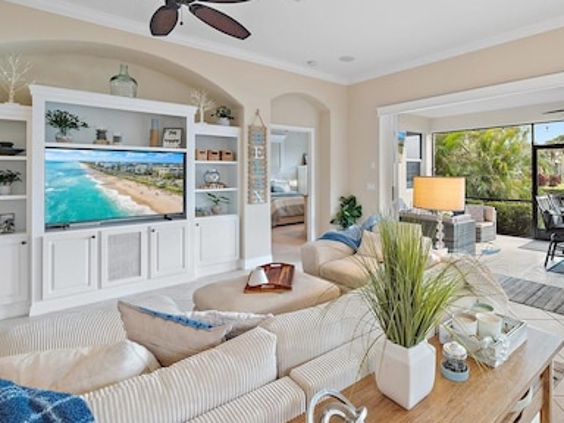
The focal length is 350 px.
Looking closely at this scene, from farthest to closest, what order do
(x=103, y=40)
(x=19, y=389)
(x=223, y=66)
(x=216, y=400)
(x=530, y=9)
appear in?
1. (x=223, y=66)
2. (x=103, y=40)
3. (x=530, y=9)
4. (x=216, y=400)
5. (x=19, y=389)

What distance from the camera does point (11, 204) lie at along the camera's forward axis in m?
4.03

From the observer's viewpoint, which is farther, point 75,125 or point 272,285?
point 75,125

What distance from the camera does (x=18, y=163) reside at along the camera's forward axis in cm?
400

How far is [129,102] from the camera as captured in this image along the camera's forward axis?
161 inches

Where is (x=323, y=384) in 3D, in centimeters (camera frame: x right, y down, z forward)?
(16, 58, 124)

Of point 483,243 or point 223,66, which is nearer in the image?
point 223,66

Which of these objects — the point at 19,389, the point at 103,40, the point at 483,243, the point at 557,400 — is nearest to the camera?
the point at 19,389

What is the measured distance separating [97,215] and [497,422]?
408 cm

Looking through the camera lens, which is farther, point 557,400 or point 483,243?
point 483,243

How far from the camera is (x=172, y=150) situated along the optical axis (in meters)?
4.44

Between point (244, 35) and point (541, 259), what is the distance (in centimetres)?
539

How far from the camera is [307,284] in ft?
9.38

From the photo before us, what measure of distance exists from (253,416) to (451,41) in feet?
14.2

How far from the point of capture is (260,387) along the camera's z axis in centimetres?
124

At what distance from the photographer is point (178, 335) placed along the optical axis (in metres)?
1.36

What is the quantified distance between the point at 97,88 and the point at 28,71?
60cm

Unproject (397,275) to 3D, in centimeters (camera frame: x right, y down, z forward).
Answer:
(38, 20, 110)

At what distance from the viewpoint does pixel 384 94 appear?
5.05 meters

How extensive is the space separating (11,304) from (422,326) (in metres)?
3.99

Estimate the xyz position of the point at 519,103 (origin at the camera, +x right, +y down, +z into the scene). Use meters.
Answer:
(4.67, -2.11, 5.93)

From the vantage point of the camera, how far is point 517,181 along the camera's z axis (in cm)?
671

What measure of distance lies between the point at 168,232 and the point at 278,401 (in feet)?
11.6
